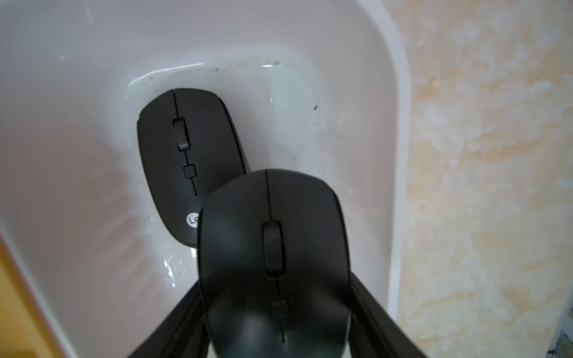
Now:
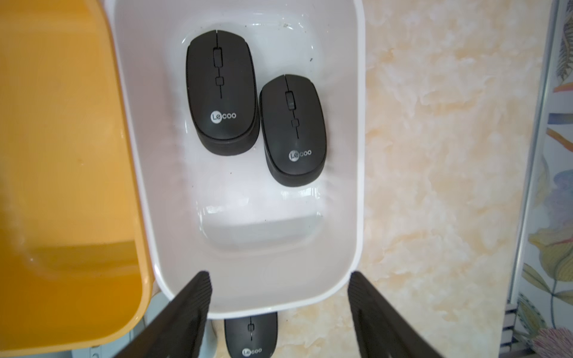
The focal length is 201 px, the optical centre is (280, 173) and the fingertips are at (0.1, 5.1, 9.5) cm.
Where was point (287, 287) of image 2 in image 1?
out of view
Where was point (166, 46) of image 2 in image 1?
[102, 115]
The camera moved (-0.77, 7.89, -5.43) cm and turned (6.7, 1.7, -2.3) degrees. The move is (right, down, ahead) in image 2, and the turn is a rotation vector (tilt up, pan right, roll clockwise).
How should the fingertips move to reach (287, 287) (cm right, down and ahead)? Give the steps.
In image 1: out of view, so can't triangulate
Depth by eye ≈ 18.0 cm
Right of the camera ≈ 0.6 cm
Down from the camera ≈ 9.6 cm
From the fingertips = (right, down, depth) − fingertips = (0.6, 9.6, 18.0) − (0.1, 5.1, 9.5) = (0.5, 4.5, 8.5) cm
Is that point where the fingertips would close? no
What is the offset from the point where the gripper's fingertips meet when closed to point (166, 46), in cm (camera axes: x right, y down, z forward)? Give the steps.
In image 1: (102, 115)
Lens distortion: small
Without the rotation = (102, 115) rotated by (-6.7, -1.7, 2.3) degrees = (98, 131)
Shift in y = 131 − 46 = 85 px
Pixels from centre = 131 − 173 = -42 px
Depth = (focal length × move down − pixels from centre × move ahead) ÷ shift = (201 × 7.89 − (-42) × (-5.43)) ÷ 85 = (1585.89 − 228.06) ÷ 85 = 1357.83 ÷ 85 = 16.0 cm
Right of the camera ≈ -9.2 cm
Down from the camera ≈ -9.4 cm
From the fingertips = (right, down, depth) − fingertips = (-9.2, -9.4, 16.0) − (0.1, 5.1, 9.5) = (-9.3, -14.5, 6.5) cm
Is that point where the fingertips would close? no
